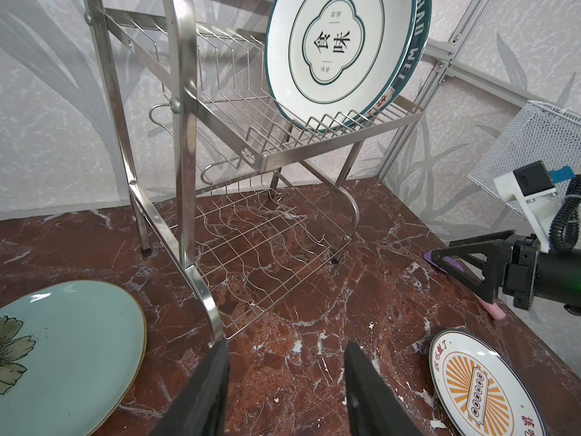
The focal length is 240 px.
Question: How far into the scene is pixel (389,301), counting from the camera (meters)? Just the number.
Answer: 0.523

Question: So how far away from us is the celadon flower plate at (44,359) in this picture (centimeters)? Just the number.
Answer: 30.2

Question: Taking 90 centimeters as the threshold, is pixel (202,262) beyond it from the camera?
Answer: nope

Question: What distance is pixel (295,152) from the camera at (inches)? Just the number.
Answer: 6.4

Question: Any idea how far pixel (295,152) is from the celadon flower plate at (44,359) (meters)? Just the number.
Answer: 0.395

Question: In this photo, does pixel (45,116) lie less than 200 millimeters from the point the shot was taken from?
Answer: nope

